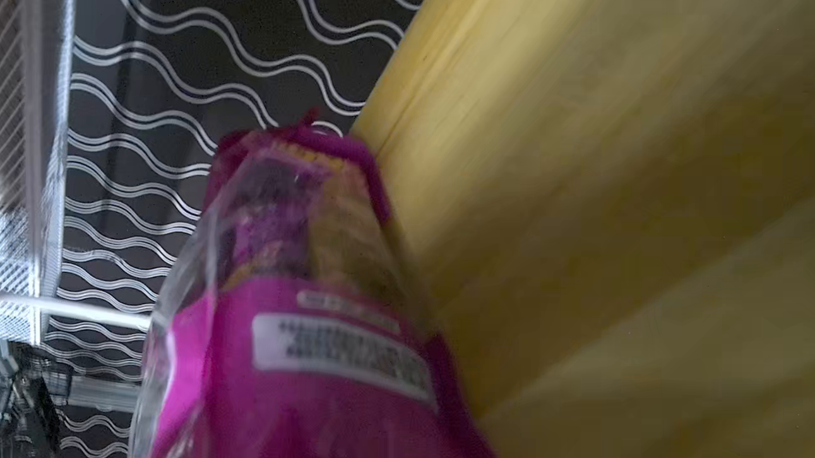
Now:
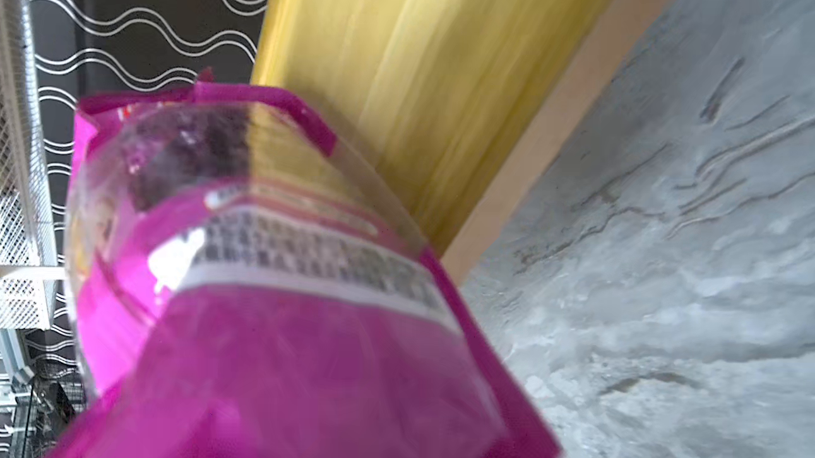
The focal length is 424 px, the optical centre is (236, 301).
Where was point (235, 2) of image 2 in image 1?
[319, 25]
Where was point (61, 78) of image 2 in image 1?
[100, 69]
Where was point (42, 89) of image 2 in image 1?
[75, 77]
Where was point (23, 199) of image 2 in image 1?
[31, 220]
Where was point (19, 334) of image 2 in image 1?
hidden
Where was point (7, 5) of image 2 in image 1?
out of view
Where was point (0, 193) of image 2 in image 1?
[4, 211]
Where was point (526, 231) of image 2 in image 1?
hidden
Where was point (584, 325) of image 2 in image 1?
out of view
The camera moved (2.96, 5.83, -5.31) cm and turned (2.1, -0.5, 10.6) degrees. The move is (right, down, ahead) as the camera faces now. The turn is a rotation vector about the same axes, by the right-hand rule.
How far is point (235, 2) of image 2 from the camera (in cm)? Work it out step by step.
Same point in image 1: (319, 25)
Lens distortion: small, but non-square pixels can throw off triangulation
Depth by eye ≈ 36.6 cm
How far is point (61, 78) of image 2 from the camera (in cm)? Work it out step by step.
Same point in image 1: (100, 69)
Lens distortion: small, but non-square pixels can throw off triangulation
Depth by eye ≈ 40.2 cm
